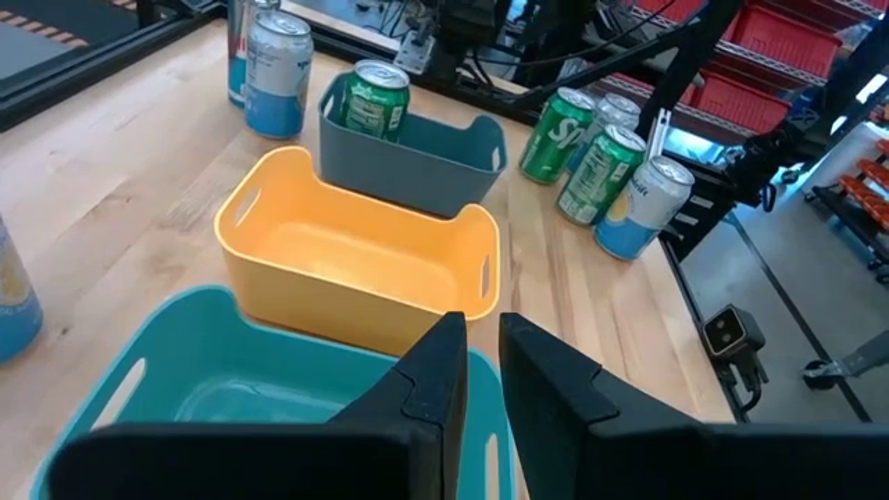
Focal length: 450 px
Suppose a gust pushed the green Sprite can located at (378, 84) leftward in the camera's view. Would that bring it nearer to the blue can located at (20, 306) side to side?
Yes.
To stack the blue can located at (20, 306) on top of the green Sprite can located at (378, 84), which way across the picture must the blue can located at (20, 306) be moved, left or right?
Right.
With +z pointing forward from the camera, does the blue can located at (20, 306) have the lesser z coordinate compared with the green Sprite can located at (378, 84)?
Yes.
Suppose the lens is sharp at the distance of the green Sprite can located at (378, 84). Is the blue can located at (20, 306) blurry from being behind the focus or in front of the focus?
In front of the focus.
